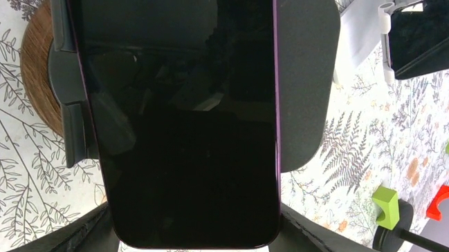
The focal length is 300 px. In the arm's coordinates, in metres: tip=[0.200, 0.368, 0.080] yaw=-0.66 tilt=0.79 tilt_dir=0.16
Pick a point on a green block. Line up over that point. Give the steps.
Green block: pixel (384, 197)
Going straight down, the gripper lands at: (192, 205)
Offset right in the image ≈ 0.389 m
Offset up in the image ≈ -0.121 m (measured parallel to the ground, though from here the point appears above the landing spot)
Image right, in the arm's axes = (cos(yaw), sin(yaw)) = (cos(-0.66), sin(-0.66)) = (0.790, -0.613)
Image up, in the arm's axes = (-sin(yaw), cos(yaw)) = (0.613, 0.790)
Move = offset right × image right + offset up × image up = 0.389 × (0.790, -0.613) + (-0.121) × (0.613, 0.790) = (0.233, -0.334) m
New position = tip + move = (0.200, 0.368) + (0.233, -0.334) = (0.433, 0.034) m
Distance to move = √(0.233² + (-0.334)²) = 0.407 m
Lined up to begin with (within 0.02 m)? 0.407 ≥ 0.02, so no
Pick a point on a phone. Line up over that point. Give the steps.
Phone: pixel (178, 55)
Going straight down, the gripper lands at: (192, 205)
Offset right in the image ≈ -0.022 m
Offset up in the image ≈ 0.069 m
Image right, in the arm's axes = (cos(yaw), sin(yaw)) = (cos(-0.66), sin(-0.66)) = (0.790, -0.613)
Image up, in the arm's axes = (-sin(yaw), cos(yaw)) = (0.613, 0.790)
Move = offset right × image right + offset up × image up = -0.022 × (0.790, -0.613) + 0.069 × (0.613, 0.790) = (0.025, 0.068) m
New position = tip + move = (0.200, 0.368) + (0.025, 0.068) = (0.225, 0.436) m
Distance to move = √(0.025² + 0.068²) = 0.072 m
Lined up to begin with (within 0.02 m)? 0.072 ≥ 0.02, so no
